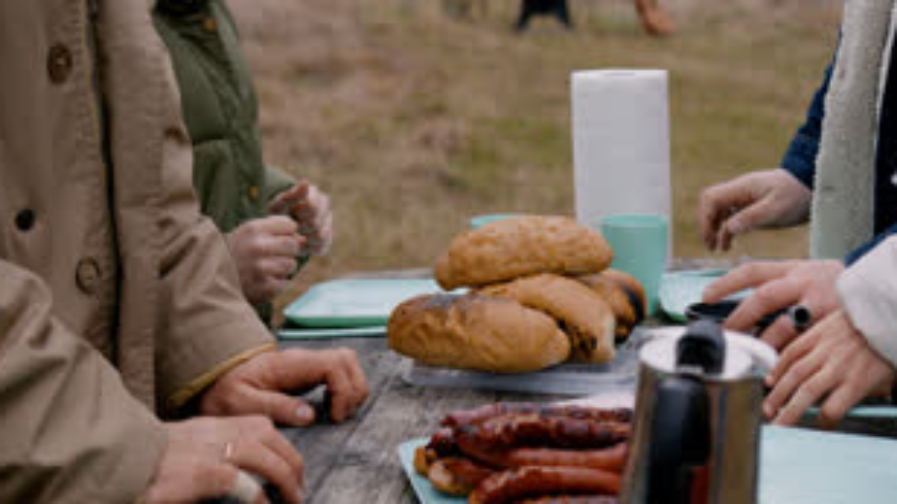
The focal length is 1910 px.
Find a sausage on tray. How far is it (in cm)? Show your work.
Location: (537, 409)
Opposite edges: (444, 418), (630, 412)
Apparent size = √((630 − 444)² + (418 − 412)²) = 186 px
Real size ≈ 13.4 cm
Depth = focal length × real size ÷ apparent size = 1910 × 13.4 ÷ 186 = 137.6 cm
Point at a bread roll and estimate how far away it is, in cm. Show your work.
Location: (476, 333)
Opposite edges: (388, 324), (569, 345)
Apparent size = √((569 − 388)² + (345 − 324)²) = 182 px
Real size ≈ 14.6 cm
Depth = focal length × real size ÷ apparent size = 1910 × 14.6 ÷ 182 = 153.2 cm
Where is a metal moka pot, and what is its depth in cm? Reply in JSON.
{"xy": [682, 490], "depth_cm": 106.9}
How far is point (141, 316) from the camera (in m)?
1.448
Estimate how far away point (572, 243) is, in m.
1.623
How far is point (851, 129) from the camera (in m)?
1.845
